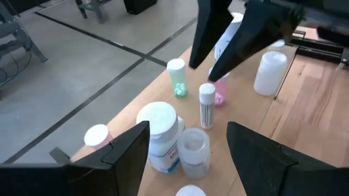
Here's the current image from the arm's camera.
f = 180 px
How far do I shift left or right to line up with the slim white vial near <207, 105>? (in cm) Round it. Right: 3 cm
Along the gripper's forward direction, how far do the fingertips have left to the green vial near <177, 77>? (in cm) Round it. Approximately 17 cm
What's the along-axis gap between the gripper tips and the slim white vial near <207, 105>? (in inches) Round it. Approximately 4 in
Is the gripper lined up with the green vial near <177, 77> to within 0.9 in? Yes
